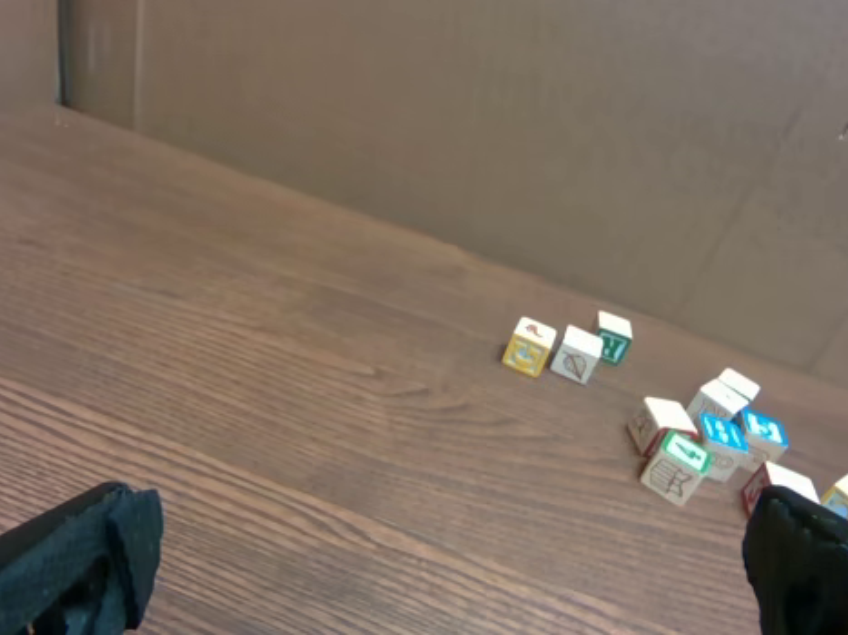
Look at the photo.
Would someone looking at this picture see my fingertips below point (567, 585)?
nope

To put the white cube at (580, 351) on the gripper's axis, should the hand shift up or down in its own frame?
down

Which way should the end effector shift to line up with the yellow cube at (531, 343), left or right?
right

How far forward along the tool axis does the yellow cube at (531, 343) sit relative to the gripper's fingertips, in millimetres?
320 mm

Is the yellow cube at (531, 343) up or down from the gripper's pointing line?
down

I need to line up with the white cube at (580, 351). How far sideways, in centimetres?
11.5 cm right

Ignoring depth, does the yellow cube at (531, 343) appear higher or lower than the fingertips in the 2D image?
higher

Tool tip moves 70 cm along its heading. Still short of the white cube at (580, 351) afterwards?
nope

